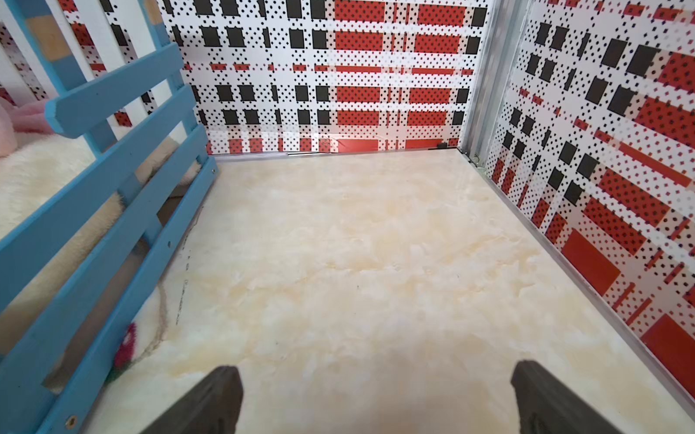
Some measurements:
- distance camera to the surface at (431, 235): 329 millimetres.
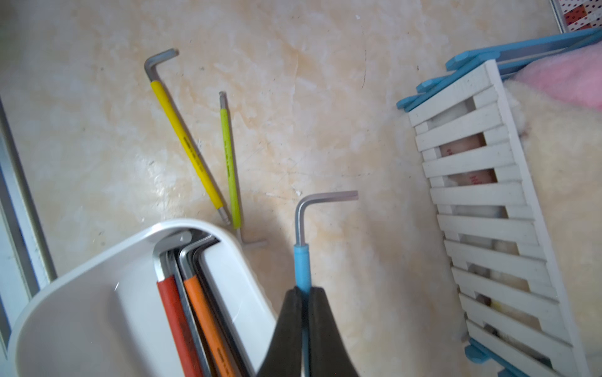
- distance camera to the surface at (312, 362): 62 millimetres.
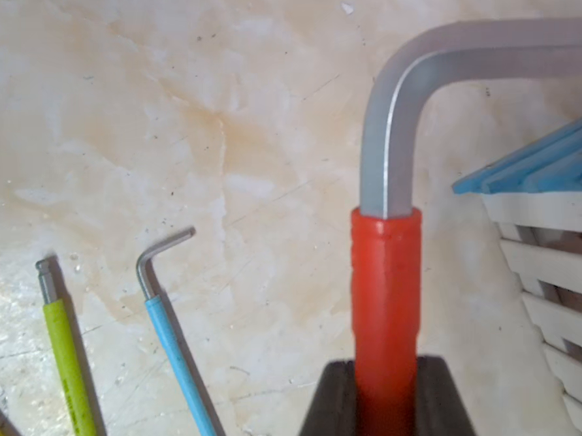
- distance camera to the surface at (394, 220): 82 millimetres.
